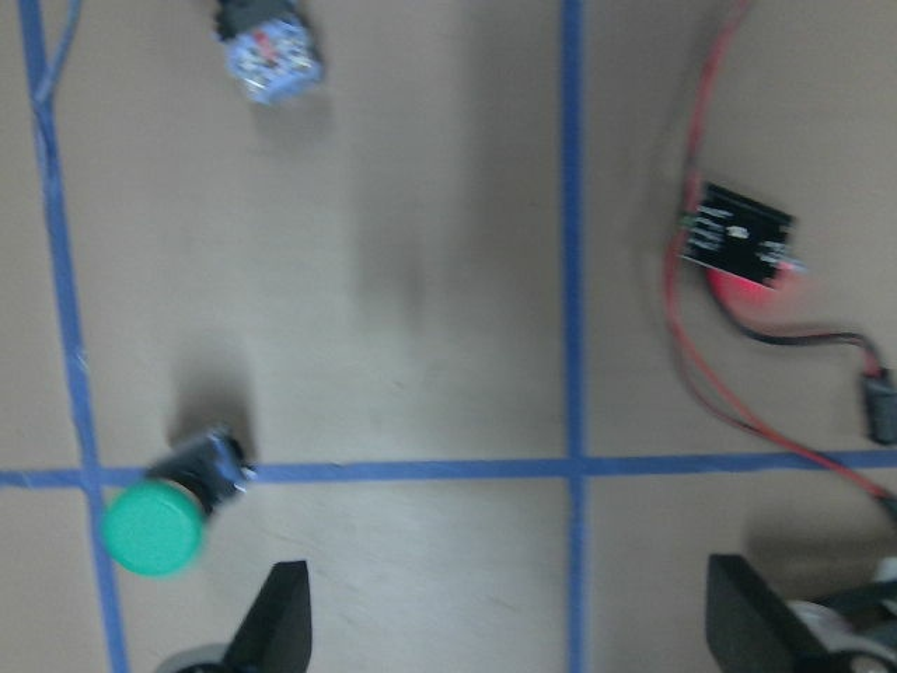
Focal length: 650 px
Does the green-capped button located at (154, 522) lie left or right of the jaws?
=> left
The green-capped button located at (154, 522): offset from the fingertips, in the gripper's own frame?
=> Left by 12.5 centimetres / down by 2.1 centimetres / forward by 8.2 centimetres.
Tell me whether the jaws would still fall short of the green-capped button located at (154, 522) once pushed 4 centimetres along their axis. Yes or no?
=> Yes.
